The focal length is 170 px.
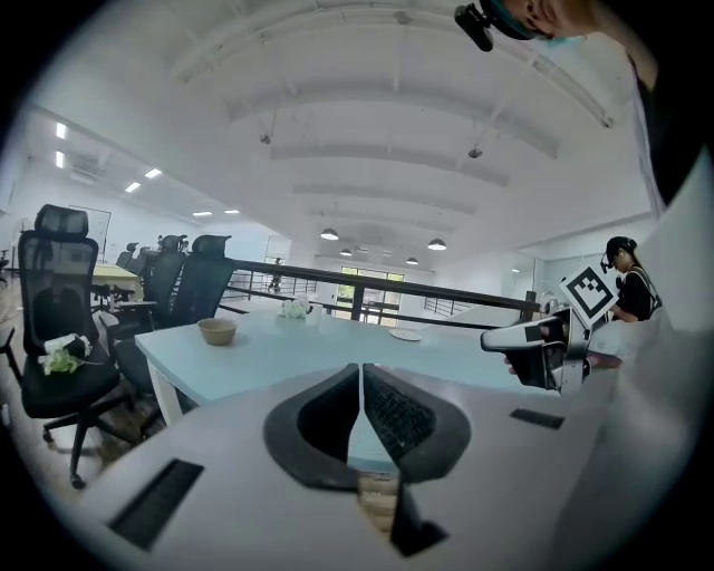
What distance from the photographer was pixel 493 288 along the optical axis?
3.657m

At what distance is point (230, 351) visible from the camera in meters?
0.354

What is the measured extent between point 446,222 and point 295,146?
15.753 feet

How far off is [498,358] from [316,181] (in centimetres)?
520.1

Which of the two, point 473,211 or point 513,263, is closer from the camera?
point 513,263

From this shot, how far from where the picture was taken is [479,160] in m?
2.492

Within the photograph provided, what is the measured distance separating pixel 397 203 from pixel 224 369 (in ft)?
17.282

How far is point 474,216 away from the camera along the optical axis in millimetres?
4220

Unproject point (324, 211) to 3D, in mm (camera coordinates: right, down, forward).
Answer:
(-1191, -2567, 5629)

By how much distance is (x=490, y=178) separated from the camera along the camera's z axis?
283.8cm

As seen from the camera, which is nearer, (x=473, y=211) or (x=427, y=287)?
(x=427, y=287)

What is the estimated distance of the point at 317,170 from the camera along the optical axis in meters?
3.772

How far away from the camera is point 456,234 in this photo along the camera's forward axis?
5.263 meters

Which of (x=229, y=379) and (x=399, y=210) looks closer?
(x=229, y=379)

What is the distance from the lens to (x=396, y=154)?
3.013m

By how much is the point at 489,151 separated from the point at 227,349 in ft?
14.107

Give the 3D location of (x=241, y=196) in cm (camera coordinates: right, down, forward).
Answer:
(-253.6, -190.2, 301.4)

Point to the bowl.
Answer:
[218,329]
